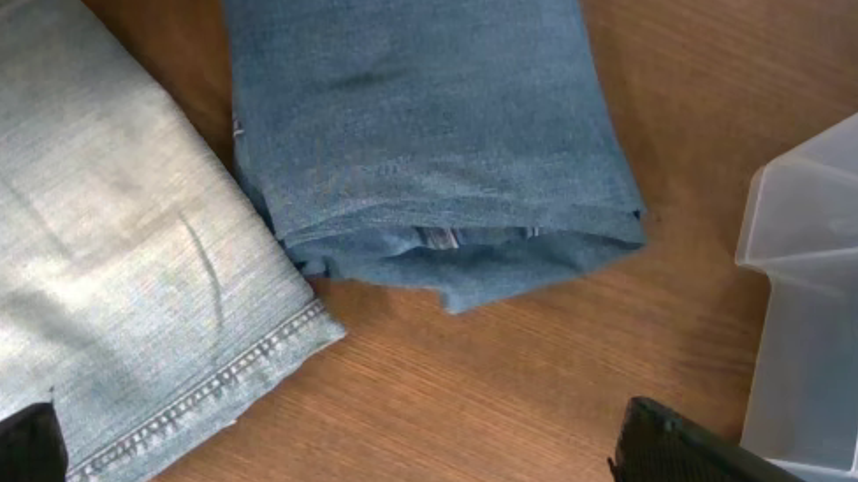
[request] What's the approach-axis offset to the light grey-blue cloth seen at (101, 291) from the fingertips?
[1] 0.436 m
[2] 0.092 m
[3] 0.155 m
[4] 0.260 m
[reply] 3
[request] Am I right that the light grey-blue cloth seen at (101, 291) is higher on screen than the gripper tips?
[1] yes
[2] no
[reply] 1
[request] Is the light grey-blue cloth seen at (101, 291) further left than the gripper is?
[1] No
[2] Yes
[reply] 2
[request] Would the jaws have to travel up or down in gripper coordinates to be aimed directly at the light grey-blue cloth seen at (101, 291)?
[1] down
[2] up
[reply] 1
